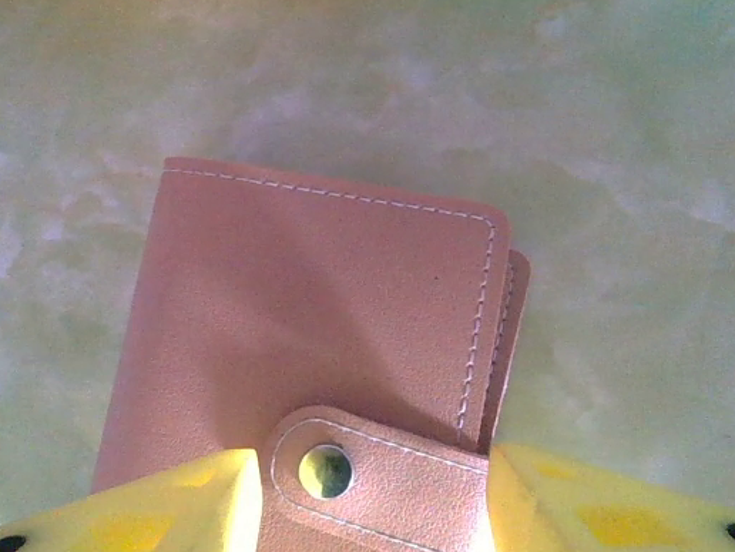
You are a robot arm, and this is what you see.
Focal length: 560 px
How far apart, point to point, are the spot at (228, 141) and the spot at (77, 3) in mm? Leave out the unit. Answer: 55
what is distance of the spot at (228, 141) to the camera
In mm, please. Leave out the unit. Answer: 129
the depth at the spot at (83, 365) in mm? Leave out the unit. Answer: 131
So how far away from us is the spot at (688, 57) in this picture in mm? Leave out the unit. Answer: 116
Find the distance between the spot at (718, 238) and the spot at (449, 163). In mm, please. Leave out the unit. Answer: 58
